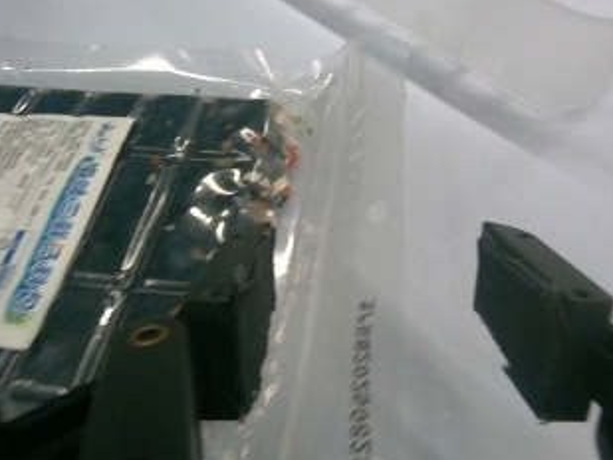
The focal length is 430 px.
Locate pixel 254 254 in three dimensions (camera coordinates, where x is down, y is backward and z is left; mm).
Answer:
(5, -87, 10)

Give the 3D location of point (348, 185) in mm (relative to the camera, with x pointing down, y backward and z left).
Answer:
(-19, -180, -18)

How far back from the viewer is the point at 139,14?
0.252 m

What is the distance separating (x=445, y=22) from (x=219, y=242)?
14.3cm

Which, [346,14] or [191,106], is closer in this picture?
[191,106]

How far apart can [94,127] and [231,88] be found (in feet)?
0.218

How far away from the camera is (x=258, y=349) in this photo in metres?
0.084

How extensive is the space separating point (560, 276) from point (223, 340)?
0.059m

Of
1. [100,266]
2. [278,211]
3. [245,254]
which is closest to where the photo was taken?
[245,254]

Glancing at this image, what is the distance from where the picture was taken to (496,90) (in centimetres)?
19.5

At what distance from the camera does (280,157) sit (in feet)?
0.564

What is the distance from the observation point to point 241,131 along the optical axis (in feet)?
0.573

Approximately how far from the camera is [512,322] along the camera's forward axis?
8.0cm

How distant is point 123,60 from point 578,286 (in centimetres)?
23.7

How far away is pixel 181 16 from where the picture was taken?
0.249 metres

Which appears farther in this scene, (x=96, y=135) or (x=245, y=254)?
(x=96, y=135)

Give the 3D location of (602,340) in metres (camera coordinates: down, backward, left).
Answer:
(0.018, -0.065, -0.048)

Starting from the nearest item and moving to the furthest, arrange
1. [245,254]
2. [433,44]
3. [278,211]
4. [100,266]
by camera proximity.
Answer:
1. [245,254]
2. [100,266]
3. [278,211]
4. [433,44]

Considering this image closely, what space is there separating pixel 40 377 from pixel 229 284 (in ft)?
0.295

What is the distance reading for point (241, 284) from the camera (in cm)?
7.6

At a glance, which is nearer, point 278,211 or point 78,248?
point 78,248

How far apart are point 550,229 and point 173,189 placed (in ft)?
0.468

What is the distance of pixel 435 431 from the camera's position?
0.131 meters
